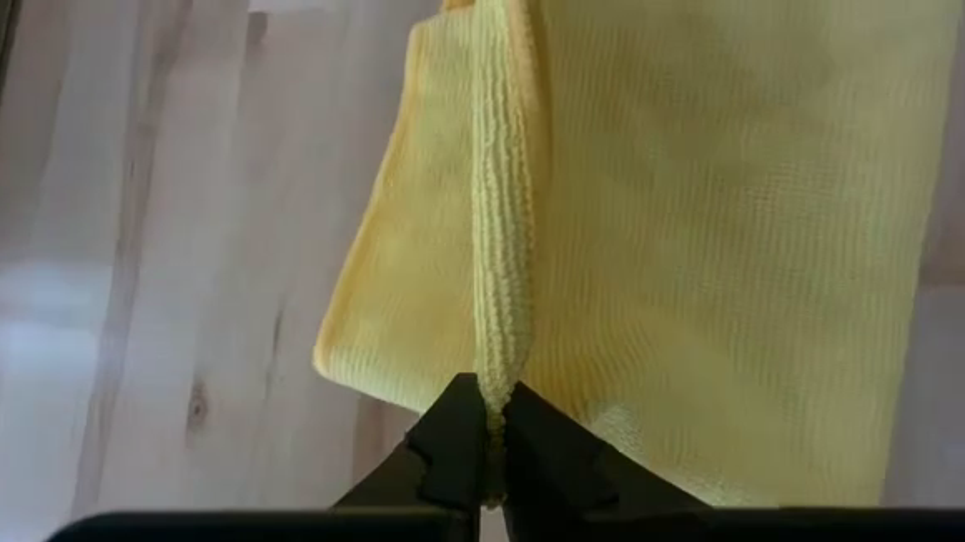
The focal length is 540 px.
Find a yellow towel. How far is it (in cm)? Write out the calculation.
Position in the image: (638, 243)
Edge pixels: (382, 172), (918, 265)
Size in the image = sqrt((918 - 382)**2 + (265 - 172)**2) = 544 px
True size ~ 15.0 cm
Distance = focal length * true size / size in the image = 540 * 15.0 / 544 = 14.9 cm
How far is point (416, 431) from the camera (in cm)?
7.9
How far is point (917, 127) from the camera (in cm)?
13.8
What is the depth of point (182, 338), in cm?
19.6
